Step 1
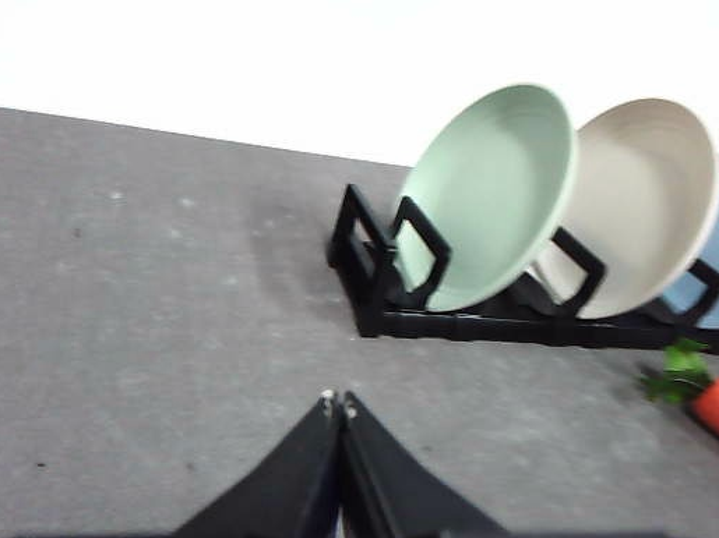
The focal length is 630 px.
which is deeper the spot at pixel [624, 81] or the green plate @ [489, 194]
The spot at pixel [624, 81]
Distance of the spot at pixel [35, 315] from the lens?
~40.8 centimetres
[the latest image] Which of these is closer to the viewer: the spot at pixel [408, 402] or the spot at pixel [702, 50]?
The spot at pixel [408, 402]
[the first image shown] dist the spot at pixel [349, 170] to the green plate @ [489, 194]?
~30.5 centimetres
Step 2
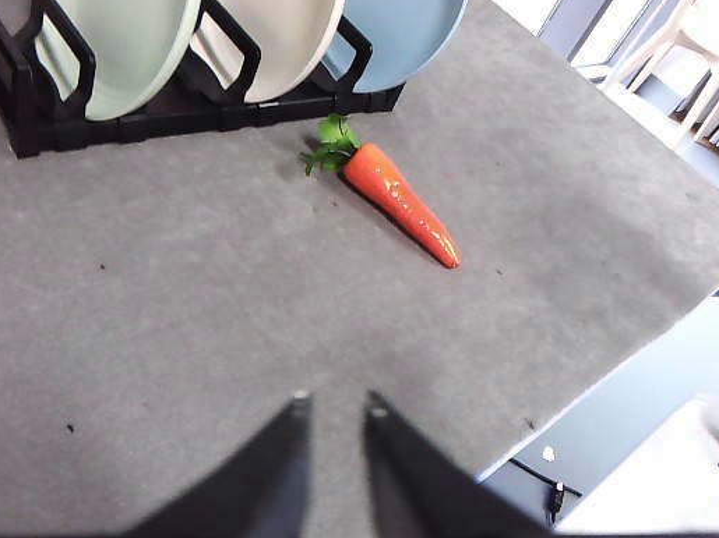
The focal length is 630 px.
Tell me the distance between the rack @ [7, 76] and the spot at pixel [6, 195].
~8.7 centimetres
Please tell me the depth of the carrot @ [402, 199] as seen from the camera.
~56.3 centimetres
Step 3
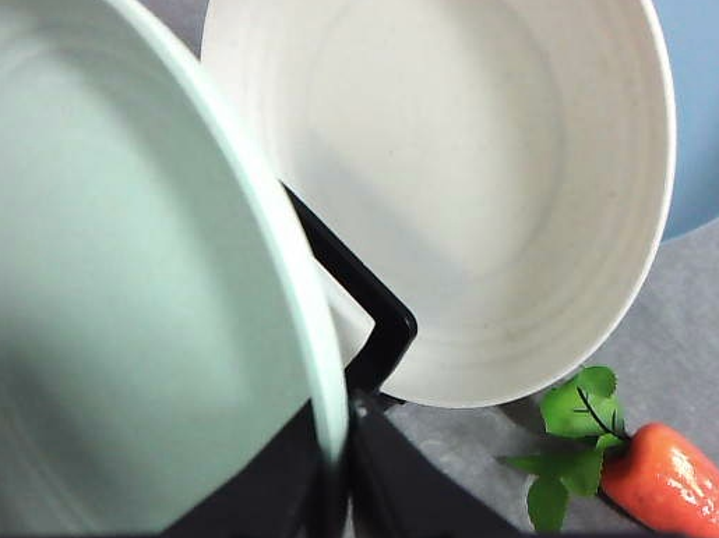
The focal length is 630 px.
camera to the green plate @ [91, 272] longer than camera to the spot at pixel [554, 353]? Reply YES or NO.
NO
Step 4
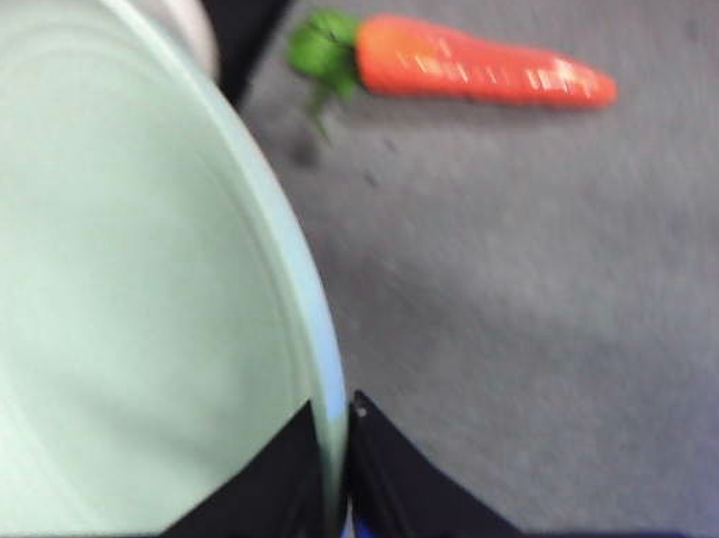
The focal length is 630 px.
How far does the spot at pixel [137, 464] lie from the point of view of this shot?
~18.3 centimetres
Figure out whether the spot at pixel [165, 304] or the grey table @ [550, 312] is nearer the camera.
The spot at pixel [165, 304]
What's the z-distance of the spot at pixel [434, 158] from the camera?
~36.0 centimetres
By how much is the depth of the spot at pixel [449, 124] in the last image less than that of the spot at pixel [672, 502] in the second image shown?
14.7 centimetres
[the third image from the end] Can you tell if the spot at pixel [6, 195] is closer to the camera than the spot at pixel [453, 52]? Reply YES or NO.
YES
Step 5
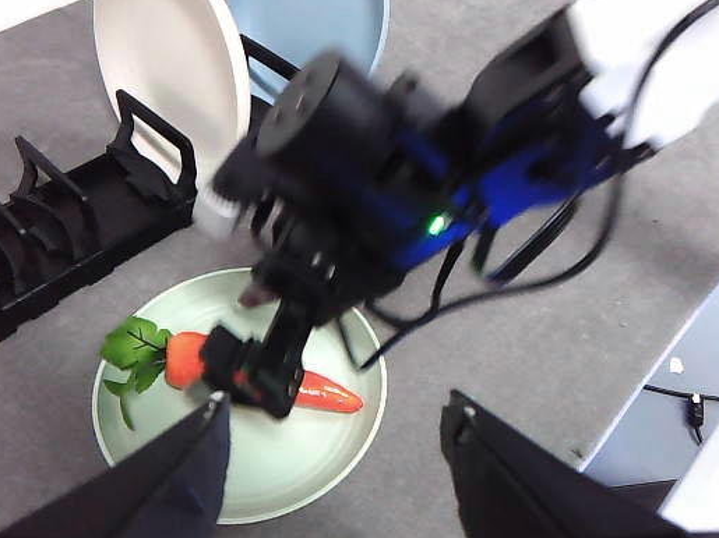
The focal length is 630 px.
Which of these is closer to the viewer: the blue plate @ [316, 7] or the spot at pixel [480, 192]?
The spot at pixel [480, 192]
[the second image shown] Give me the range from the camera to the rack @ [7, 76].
~44.9 centimetres
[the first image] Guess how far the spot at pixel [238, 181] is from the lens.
~68.8 centimetres
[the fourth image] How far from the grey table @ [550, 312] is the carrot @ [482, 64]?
~13.2 centimetres
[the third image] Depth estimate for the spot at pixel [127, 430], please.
~17.2 centimetres
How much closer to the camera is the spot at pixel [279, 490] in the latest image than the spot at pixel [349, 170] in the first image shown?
40.5 centimetres
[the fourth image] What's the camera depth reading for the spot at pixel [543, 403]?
~30.8 centimetres
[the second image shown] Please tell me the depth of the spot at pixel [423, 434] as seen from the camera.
~43.8 centimetres
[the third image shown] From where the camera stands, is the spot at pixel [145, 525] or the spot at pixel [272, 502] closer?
The spot at pixel [272, 502]
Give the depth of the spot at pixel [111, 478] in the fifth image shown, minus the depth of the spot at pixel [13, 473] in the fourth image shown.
-11.1 centimetres
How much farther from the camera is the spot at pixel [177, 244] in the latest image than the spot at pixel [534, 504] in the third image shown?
26.3 centimetres
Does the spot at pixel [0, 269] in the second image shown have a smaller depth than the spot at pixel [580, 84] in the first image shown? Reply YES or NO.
YES
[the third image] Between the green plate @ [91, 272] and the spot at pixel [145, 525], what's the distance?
~7.3 centimetres
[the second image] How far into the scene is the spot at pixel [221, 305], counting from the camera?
~44.3 centimetres
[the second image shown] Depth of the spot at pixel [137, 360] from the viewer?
~39.1 centimetres
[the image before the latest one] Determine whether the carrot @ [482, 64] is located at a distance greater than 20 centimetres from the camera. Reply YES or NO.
YES
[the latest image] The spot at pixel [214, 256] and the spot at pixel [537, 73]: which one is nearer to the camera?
The spot at pixel [537, 73]
